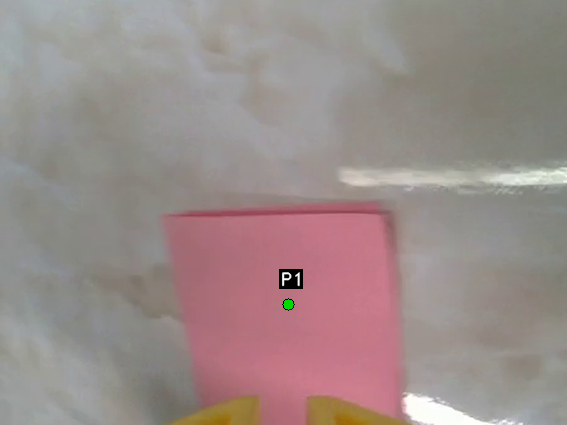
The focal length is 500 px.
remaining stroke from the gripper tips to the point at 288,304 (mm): 72
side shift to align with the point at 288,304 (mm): right 2
